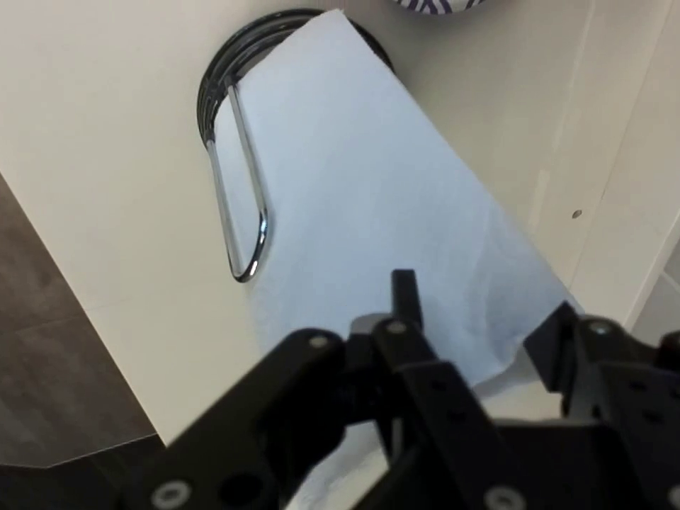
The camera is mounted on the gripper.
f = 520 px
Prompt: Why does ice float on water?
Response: Ice floats because it is less dense than liquid water.

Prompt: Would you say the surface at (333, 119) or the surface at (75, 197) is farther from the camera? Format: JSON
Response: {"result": "surface at (75, 197)"}

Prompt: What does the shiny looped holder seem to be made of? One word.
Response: Metal

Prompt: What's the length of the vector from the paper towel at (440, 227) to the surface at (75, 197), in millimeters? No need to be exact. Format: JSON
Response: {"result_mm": 350}

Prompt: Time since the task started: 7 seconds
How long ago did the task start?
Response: The task started 7 seconds ago.

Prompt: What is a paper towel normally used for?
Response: Wiping up spills

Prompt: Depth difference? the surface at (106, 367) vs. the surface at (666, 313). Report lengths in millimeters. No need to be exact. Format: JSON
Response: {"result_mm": 1251}

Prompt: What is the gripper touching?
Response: A white paper sheet

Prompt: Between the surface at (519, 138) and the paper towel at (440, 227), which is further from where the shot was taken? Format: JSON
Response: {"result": "surface at (519, 138)"}

